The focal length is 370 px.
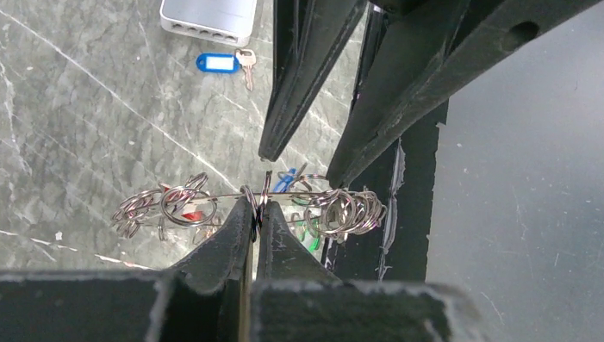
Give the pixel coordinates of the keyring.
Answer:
(345,210)

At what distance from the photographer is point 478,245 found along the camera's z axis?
17.90 inches

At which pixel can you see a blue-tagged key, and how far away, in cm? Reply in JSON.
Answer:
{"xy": [219, 62], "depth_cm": 41.9}

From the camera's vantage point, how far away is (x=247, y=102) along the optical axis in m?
0.422

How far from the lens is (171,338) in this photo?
0.120ft

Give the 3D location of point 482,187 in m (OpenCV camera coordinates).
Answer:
(0.224, 0.020, 0.478)

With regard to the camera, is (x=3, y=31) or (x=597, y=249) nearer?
(x=3, y=31)

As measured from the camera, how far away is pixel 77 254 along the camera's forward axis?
0.333m

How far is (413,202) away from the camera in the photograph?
17.45 inches

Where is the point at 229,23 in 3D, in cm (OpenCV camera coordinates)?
(-8.3, -16.8, 41.6)

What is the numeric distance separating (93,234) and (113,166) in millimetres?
69

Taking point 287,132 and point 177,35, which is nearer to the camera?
point 287,132

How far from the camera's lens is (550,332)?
17.79 inches

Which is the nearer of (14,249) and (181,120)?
(14,249)

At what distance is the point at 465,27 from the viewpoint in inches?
4.18

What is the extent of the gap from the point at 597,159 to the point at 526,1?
0.579 m

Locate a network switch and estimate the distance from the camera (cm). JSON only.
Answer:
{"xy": [207, 7], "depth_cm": 41.2}

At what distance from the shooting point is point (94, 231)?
342 mm

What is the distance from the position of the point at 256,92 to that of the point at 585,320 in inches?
18.87

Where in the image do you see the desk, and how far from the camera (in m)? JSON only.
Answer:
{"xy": [43, 126], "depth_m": 0.352}

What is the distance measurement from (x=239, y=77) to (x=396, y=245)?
0.261 m
